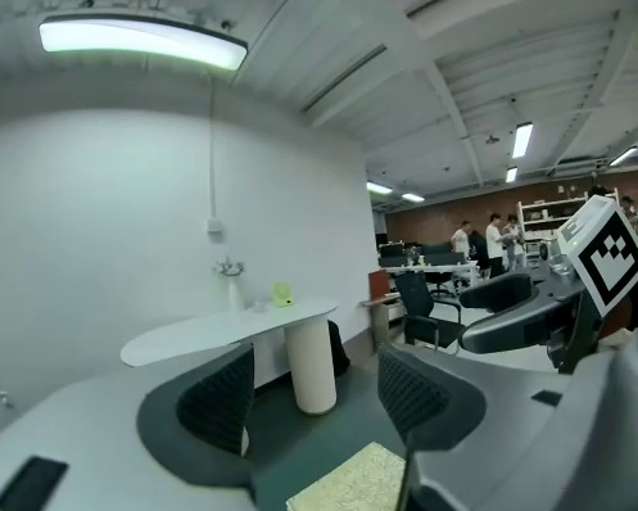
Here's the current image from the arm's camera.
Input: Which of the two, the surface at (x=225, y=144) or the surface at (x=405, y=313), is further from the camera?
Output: the surface at (x=405, y=313)
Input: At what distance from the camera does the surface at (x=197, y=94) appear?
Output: 114 centimetres
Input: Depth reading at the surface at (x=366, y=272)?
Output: 248 centimetres
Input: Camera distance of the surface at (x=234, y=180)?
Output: 139 centimetres
